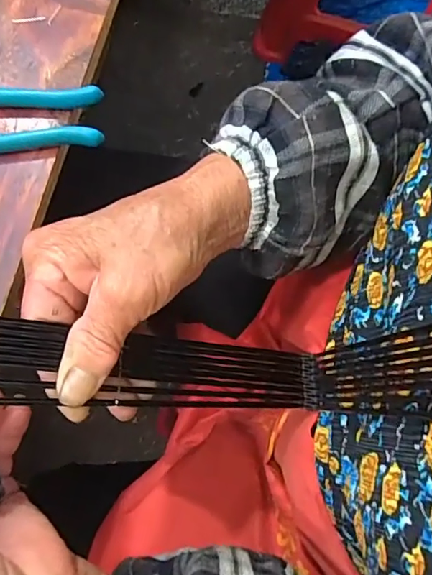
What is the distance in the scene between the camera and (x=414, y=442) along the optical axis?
0.632ft

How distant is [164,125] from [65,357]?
1001mm

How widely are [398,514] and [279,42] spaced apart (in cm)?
119.3

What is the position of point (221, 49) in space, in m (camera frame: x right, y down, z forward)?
(0.012, -0.599, 1.195)

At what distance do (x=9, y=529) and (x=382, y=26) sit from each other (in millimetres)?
331

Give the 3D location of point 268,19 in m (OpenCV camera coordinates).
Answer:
(0.121, -0.635, 1.136)

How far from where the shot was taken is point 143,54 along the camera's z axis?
1.108 metres

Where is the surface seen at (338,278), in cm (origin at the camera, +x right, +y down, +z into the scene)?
(8.5, -0.7, 35.0)

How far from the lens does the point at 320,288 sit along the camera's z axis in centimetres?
36.5

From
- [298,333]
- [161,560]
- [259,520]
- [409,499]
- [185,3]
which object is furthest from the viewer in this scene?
[185,3]

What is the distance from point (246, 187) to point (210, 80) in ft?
3.406

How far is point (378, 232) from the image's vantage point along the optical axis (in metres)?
0.265

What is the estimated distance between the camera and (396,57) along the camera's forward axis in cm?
28.1

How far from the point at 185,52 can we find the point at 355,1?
446 millimetres

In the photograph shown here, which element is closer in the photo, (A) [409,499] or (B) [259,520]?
(A) [409,499]

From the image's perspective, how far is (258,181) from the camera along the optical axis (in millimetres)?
249

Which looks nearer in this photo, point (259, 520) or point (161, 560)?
point (161, 560)

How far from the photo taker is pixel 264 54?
1.198 metres

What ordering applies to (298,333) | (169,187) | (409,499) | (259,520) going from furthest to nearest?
(259,520) → (298,333) → (169,187) → (409,499)

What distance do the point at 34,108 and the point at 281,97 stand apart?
15.1 cm

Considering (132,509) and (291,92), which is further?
(132,509)

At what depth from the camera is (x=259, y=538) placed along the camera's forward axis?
15.92 inches

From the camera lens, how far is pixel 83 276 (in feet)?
0.702
